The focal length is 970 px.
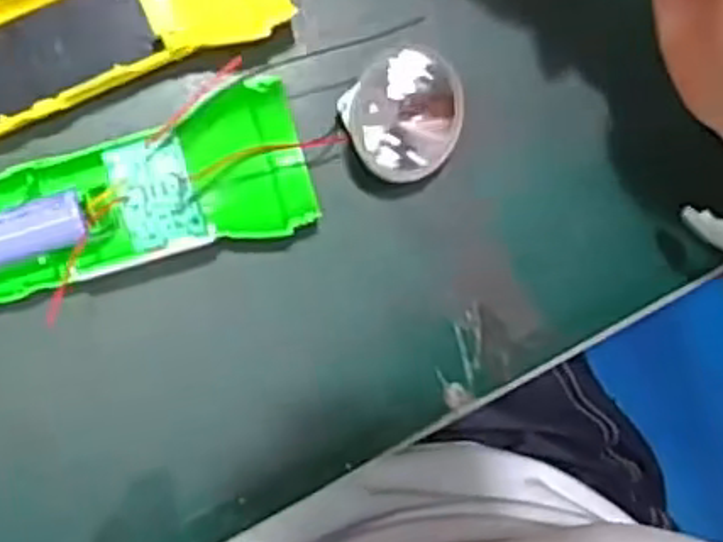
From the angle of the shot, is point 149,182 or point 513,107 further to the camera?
point 513,107

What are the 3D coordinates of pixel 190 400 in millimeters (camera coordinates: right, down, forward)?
(-62, 47, 348)

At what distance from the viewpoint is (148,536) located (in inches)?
13.69

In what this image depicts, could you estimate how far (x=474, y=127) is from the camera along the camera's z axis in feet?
1.18

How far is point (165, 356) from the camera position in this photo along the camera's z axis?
34.7 cm

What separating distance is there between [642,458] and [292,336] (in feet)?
0.83

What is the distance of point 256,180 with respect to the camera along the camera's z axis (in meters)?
0.34

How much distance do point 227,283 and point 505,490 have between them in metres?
0.18

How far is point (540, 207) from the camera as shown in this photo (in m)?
0.36

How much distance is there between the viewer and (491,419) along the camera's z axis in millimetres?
488

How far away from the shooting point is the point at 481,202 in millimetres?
362

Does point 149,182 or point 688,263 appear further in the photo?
point 688,263

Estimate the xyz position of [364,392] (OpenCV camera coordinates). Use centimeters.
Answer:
(0.1, 4.4, 35.4)

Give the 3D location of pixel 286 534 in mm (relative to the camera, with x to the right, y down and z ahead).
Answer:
(-33, 117, 426)

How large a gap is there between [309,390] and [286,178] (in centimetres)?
7.7

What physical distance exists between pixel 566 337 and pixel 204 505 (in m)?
0.15

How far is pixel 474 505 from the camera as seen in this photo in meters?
0.42

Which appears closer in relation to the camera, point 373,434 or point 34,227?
point 34,227

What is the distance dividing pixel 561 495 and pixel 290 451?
16.4 cm

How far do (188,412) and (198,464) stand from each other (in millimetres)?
20

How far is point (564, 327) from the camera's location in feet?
1.20
